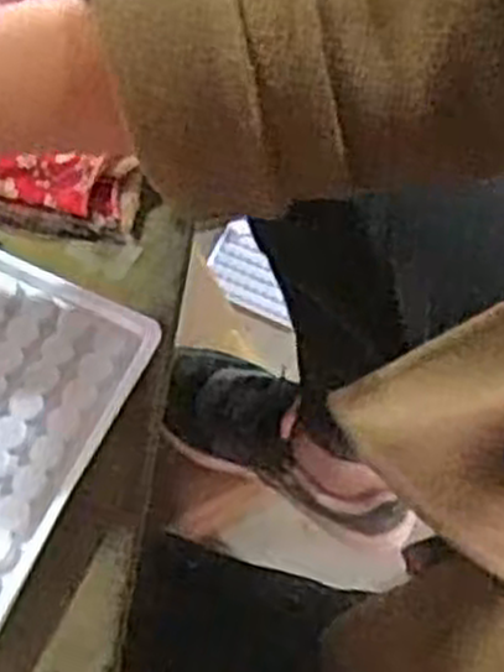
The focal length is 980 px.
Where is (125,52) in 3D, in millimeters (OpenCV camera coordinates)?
(-34, -77, 259)

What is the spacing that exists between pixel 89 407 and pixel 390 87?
158mm

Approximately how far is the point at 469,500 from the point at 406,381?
0.296 ft

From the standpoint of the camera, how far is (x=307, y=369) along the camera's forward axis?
779 mm

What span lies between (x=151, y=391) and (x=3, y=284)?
0.234 feet

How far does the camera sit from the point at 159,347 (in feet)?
1.190

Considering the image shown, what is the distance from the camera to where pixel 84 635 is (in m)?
0.340

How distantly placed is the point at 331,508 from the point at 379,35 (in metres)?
0.590

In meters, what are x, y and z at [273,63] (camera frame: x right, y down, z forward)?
(0.006, -0.074, 0.259)

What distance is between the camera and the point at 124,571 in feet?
1.145

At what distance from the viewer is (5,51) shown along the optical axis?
0.852 feet

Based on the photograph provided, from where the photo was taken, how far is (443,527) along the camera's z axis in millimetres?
405

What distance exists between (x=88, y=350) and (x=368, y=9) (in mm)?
166

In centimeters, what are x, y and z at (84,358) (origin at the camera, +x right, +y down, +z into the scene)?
(-6.1, 0.8, 36.0)

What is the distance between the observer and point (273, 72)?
0.856ft

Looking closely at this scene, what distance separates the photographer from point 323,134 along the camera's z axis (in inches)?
10.84

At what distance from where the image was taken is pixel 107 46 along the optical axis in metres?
0.260
